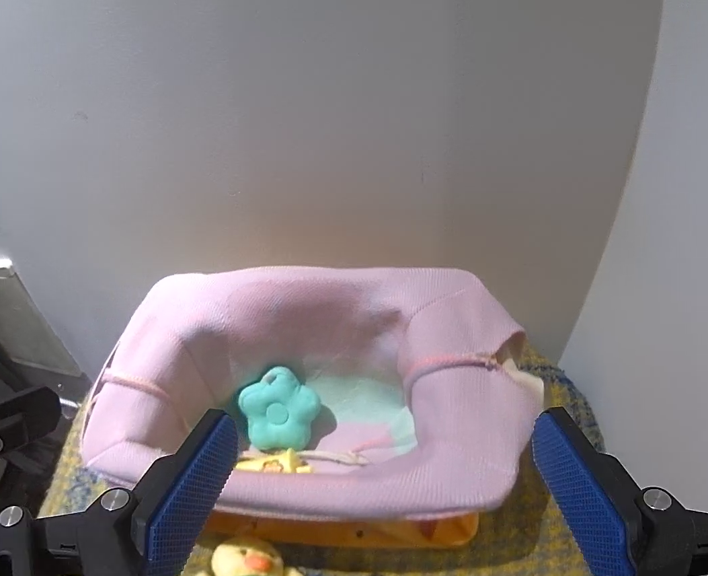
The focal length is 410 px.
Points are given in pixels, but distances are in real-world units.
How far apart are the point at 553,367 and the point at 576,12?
1.175ft

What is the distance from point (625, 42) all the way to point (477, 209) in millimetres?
213

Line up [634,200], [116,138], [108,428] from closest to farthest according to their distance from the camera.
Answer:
[108,428], [634,200], [116,138]

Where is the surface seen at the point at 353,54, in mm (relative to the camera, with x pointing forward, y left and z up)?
(308, 4, 193)

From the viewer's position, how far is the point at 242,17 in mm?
298

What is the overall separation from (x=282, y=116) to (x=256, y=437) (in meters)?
0.29

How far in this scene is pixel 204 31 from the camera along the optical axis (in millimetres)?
311

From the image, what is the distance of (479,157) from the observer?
34.6cm

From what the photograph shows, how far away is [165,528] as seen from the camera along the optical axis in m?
0.07

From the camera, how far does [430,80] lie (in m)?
0.31

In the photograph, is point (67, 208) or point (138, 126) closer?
point (138, 126)

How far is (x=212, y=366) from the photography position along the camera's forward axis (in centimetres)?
34.4

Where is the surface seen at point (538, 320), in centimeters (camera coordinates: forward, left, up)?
(45.5, -21.7, -3.8)

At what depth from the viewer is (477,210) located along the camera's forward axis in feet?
1.25

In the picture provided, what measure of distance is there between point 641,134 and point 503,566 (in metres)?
0.39

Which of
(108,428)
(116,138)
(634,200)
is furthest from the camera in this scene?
(116,138)

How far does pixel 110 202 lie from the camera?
0.47 meters

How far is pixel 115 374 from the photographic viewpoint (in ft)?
0.89

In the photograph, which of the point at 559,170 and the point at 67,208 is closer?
the point at 559,170

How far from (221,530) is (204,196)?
34.0cm

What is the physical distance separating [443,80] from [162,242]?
1.258 ft

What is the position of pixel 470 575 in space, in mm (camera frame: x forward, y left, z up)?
(265, -89, -230)

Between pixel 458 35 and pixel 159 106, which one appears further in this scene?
pixel 159 106
